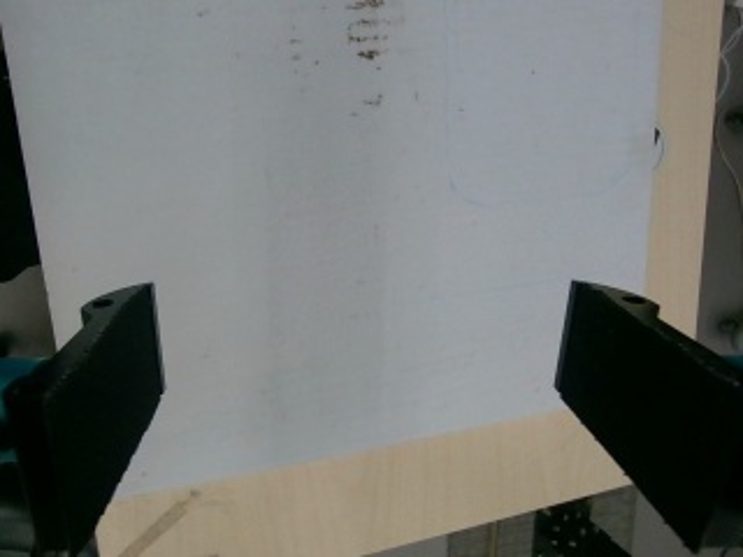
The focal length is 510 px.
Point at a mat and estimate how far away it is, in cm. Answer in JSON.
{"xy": [335, 233], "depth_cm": 38.0}
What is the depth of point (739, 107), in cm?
124.7
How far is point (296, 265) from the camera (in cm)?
37.7
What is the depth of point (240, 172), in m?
0.356
